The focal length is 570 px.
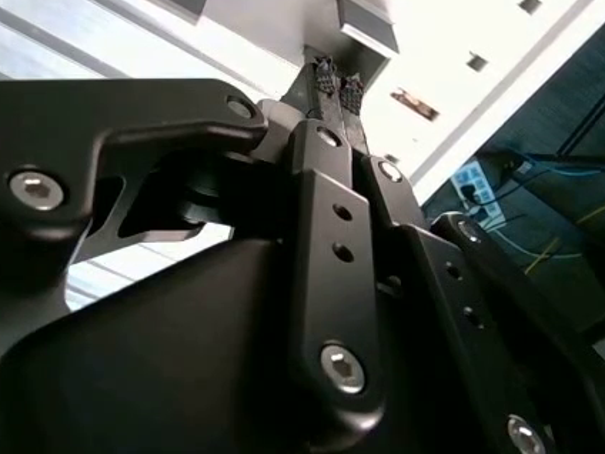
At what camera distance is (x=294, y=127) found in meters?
0.132

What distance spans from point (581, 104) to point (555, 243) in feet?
1.290

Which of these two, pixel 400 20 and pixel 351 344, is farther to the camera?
pixel 400 20

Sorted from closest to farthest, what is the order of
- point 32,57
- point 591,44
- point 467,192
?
point 32,57
point 591,44
point 467,192

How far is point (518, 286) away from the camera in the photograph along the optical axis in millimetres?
117

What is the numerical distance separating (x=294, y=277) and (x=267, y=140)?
0.048m

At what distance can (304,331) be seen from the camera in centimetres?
7.3

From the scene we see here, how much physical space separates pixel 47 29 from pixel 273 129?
0.249m

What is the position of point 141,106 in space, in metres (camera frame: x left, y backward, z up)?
(0.028, -0.099, 0.021)

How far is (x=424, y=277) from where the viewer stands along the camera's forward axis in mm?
99

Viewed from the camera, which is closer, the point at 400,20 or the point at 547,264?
the point at 400,20

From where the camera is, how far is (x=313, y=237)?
91 mm

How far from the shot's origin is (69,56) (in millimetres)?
326

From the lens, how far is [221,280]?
0.274ft

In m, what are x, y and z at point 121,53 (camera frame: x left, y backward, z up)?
(0.105, -0.327, 0.101)

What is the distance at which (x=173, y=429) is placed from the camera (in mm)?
61

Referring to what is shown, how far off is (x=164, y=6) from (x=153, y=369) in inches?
9.86

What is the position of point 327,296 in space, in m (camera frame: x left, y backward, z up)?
(-0.004, -0.082, -0.010)

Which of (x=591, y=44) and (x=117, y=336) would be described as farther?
(x=591, y=44)

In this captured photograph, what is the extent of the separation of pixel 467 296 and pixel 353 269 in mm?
22

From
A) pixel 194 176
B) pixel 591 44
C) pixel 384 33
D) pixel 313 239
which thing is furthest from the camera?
pixel 591 44

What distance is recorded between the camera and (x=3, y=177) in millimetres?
72

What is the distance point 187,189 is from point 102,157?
0.029 metres
